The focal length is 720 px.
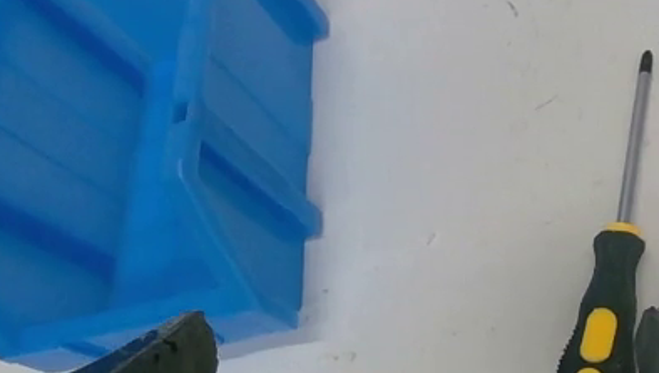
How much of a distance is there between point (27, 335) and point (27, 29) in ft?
0.590

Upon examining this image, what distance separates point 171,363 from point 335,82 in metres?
0.320

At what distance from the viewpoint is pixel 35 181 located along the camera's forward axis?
41.6cm

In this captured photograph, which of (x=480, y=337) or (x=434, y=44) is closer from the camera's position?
(x=480, y=337)

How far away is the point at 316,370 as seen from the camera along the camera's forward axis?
34.3 centimetres

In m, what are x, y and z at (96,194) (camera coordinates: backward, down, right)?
(-0.451, 0.006, -0.135)

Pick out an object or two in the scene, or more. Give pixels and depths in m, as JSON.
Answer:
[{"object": "screwdriver", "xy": [596, 370], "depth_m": 0.259}]

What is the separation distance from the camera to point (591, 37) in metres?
0.363

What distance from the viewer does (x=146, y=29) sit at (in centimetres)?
50.3

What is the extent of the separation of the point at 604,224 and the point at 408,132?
4.75 inches

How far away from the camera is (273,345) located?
0.363 metres

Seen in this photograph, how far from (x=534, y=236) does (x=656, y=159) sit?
0.214 feet

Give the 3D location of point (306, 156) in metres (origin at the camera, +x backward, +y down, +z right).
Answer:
(-0.411, -0.016, -0.011)

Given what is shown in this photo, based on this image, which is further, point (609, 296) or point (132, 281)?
point (132, 281)

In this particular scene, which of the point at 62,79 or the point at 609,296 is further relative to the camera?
the point at 62,79

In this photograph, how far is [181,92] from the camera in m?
0.309

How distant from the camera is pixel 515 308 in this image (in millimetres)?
310

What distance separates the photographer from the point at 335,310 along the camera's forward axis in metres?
0.354
